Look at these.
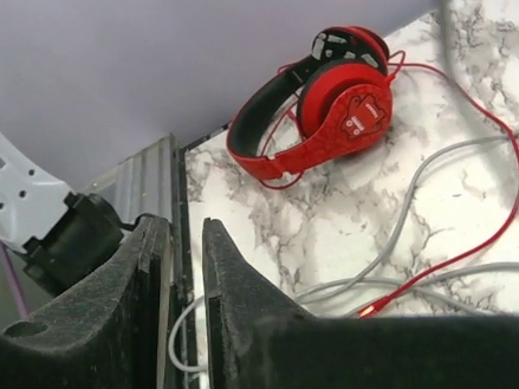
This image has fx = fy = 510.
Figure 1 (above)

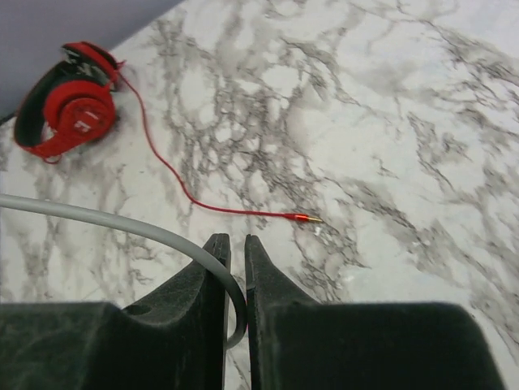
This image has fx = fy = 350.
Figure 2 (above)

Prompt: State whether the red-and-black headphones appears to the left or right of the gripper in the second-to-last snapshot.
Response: right

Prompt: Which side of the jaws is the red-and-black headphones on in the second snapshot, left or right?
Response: left

